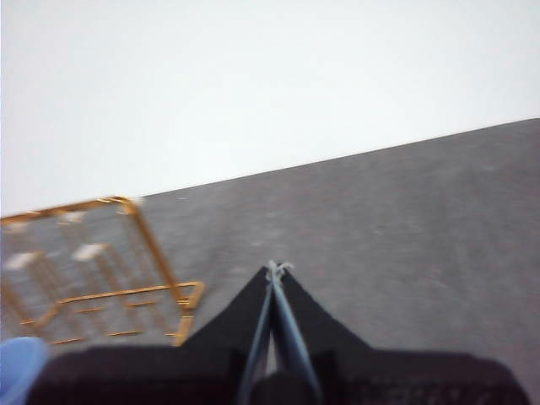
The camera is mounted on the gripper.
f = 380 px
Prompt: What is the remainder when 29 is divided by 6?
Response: 5

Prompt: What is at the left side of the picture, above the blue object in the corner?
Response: It is a gold-coloured wire rack or frame.

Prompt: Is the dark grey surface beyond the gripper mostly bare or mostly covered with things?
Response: Mostly bare

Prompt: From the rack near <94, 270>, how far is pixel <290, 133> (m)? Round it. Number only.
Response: 0.44

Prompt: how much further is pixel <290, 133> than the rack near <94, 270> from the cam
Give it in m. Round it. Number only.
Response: 0.16

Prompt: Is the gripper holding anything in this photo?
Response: No, the gripper doesn't appear to be holding anything.

